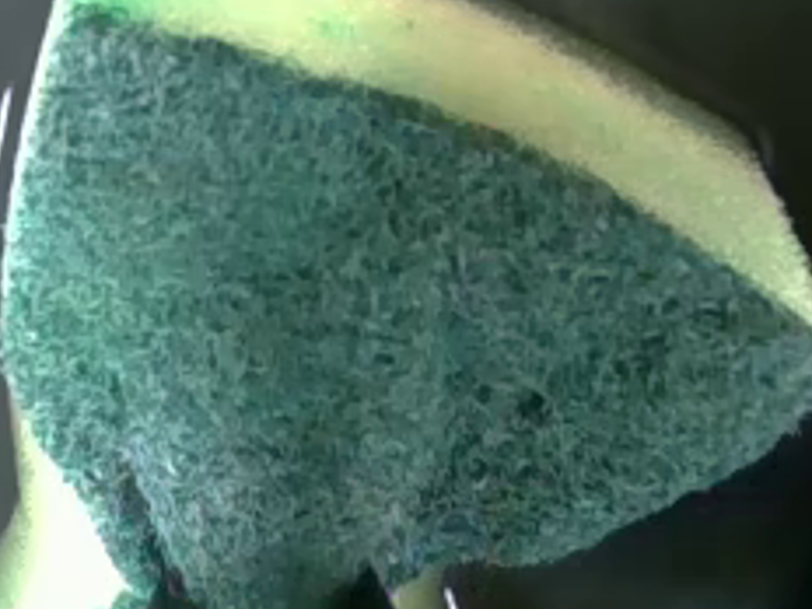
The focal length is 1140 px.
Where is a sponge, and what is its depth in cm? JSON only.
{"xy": [418, 309], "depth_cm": 7.8}
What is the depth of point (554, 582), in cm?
11.5
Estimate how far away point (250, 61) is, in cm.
7.4
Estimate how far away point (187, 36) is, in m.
0.074
